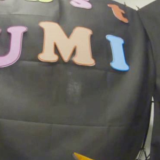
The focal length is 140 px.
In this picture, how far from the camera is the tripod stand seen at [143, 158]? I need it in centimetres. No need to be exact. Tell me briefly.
Close to 98 centimeters.
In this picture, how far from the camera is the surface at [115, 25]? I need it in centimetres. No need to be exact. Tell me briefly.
Close to 115 centimeters.
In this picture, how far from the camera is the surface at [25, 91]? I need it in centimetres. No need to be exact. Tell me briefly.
Close to 76 centimeters.
